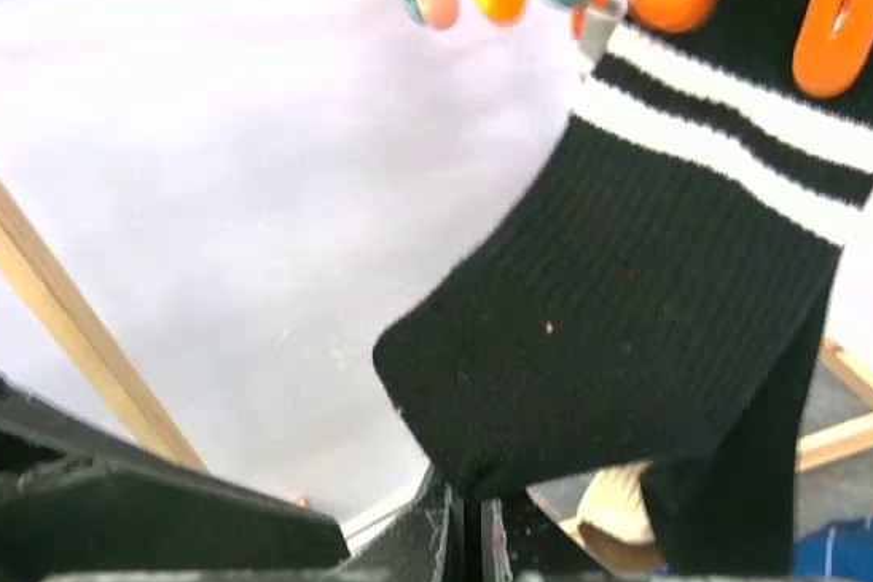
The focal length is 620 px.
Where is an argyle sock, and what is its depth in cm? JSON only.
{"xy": [620, 319], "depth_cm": 12.6}
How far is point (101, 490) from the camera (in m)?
0.13
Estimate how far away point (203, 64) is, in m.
0.38
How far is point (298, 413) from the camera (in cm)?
56.3
